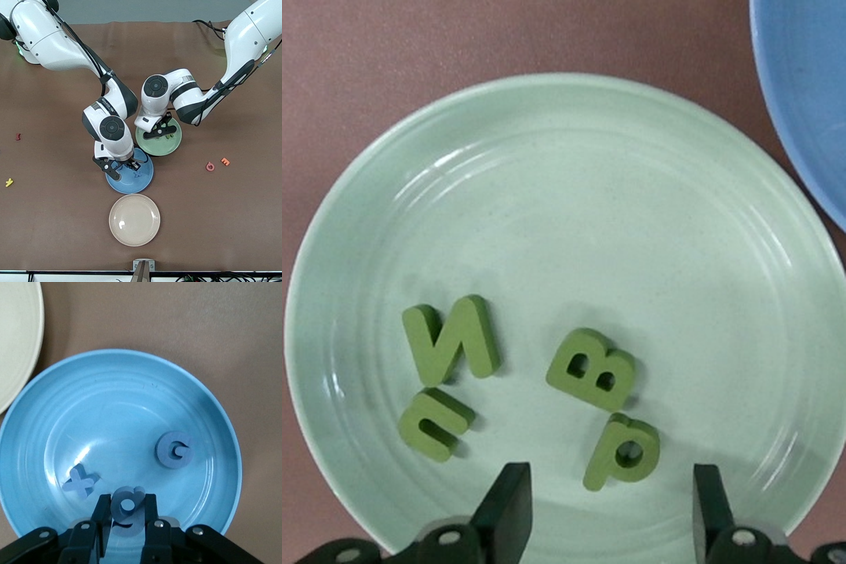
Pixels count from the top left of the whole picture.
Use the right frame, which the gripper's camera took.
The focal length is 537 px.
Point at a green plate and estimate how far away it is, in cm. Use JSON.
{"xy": [556, 165], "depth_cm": 18.8}
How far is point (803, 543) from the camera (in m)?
0.226
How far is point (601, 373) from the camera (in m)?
0.198
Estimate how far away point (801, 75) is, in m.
0.170
